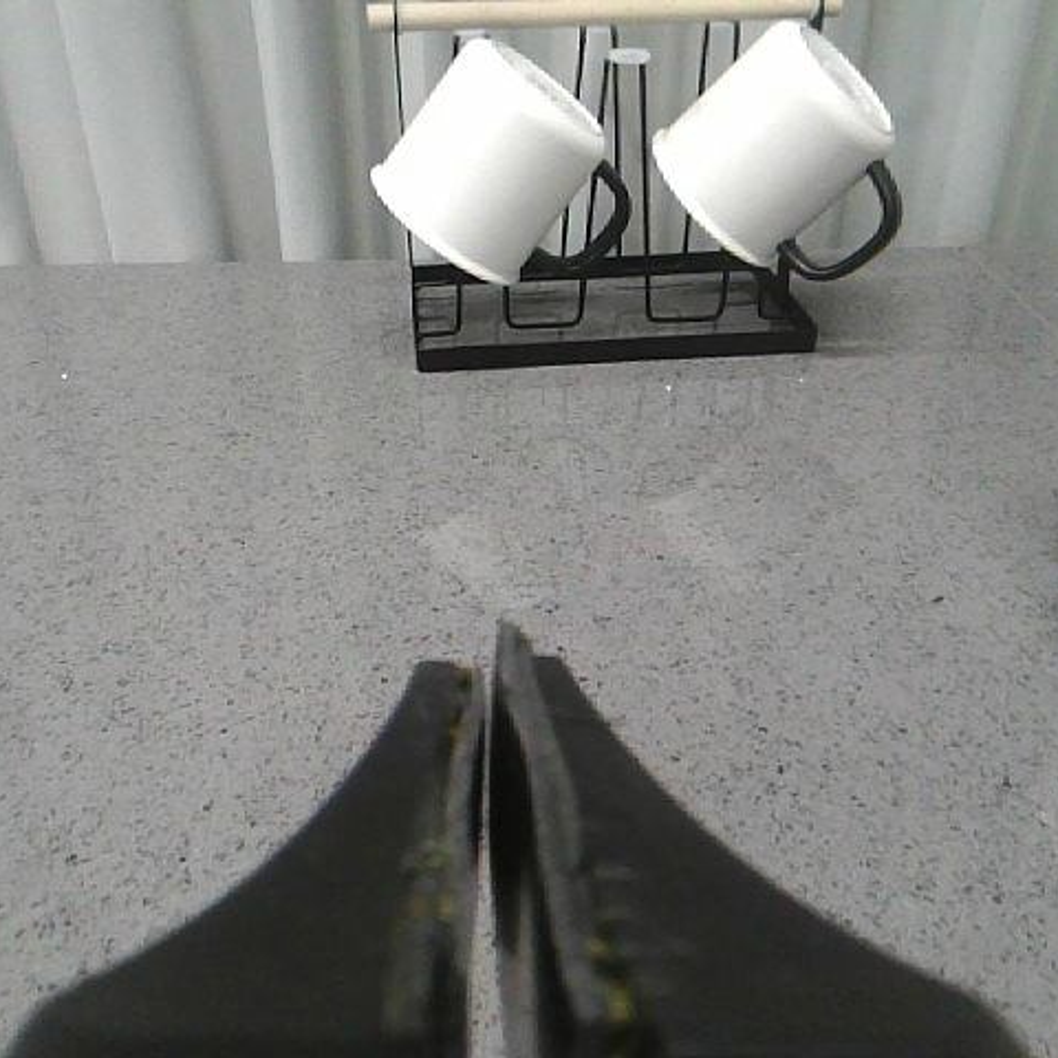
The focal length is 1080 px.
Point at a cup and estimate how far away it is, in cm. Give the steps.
Pixel: (790, 126)
Endpoints: (717, 240), (873, 93)
Size in pixels = sqrt((873 - 717)^2 + (240 - 93)^2) = 214 px
Real size ≈ 10.4 cm
Distance from the camera = focal length * real size / size in pixels = 1080 * 10.4 / 214 = 52.5 cm
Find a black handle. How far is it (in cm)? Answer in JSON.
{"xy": [878, 175], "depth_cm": 53.4}
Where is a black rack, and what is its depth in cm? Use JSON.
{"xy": [693, 303], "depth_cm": 66.7}
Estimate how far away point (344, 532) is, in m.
0.47
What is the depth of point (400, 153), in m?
0.54
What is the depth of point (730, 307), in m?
0.66
